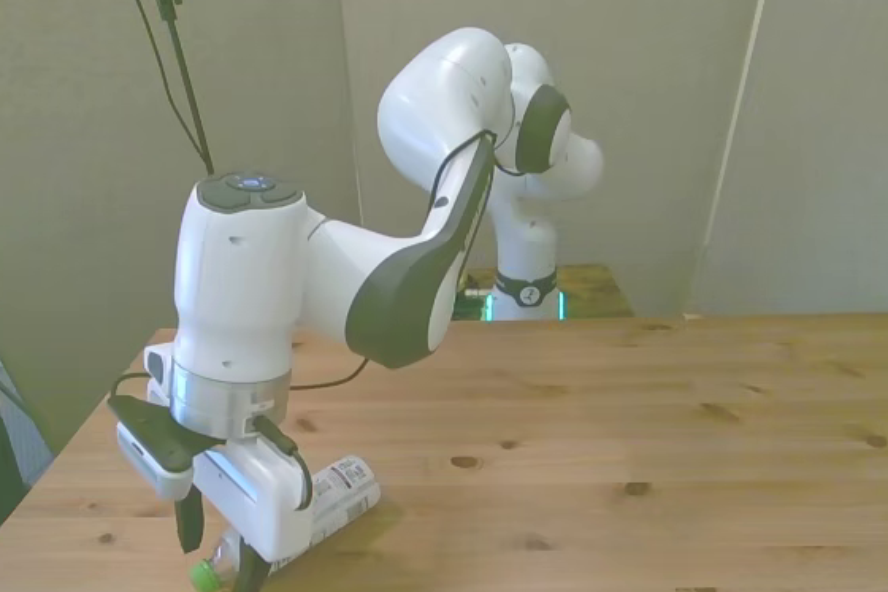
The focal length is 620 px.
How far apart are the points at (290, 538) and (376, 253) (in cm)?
22.1
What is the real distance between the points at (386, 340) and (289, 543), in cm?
16.6
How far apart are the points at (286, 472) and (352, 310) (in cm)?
12.7
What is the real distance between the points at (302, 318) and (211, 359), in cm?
8.7
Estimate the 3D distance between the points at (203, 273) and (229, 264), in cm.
1.9
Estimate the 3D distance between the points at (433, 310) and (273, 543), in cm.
20.6
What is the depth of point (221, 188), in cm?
40.3
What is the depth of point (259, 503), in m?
0.44
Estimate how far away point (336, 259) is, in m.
0.47
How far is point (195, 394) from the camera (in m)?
0.44
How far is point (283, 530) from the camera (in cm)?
44.7
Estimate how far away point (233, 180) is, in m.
0.42
